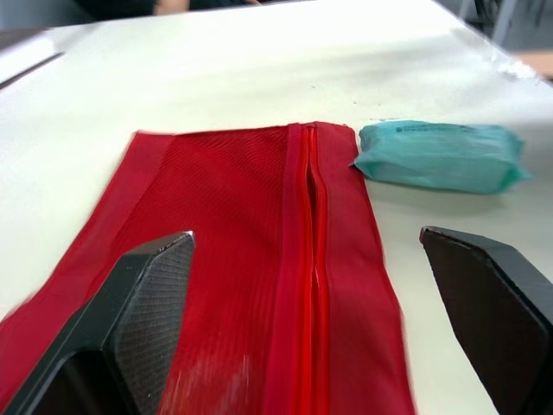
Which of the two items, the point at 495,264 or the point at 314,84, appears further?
the point at 314,84

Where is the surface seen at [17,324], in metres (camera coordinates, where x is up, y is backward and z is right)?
(-0.057, -0.168, -0.133)

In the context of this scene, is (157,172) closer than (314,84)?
Yes

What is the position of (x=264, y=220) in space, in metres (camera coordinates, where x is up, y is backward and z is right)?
(-0.006, -0.198, -0.009)

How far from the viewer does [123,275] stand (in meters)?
0.069

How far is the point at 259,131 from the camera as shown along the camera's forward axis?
0.269m

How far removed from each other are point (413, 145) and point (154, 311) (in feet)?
0.621

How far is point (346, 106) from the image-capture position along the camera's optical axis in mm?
307

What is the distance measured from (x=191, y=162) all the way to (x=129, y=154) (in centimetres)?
6.5

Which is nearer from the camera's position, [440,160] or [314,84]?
[440,160]

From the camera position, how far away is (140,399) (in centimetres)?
6.3

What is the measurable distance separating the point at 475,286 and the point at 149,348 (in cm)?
7.1

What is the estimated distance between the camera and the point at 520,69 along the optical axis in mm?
326

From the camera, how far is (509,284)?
0.212ft

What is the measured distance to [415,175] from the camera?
8.19 inches

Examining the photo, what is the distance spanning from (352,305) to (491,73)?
302mm

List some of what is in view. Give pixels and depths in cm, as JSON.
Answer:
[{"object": "zipper", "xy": [311, 225], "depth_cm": 18.8}]

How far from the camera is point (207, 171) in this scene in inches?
9.37
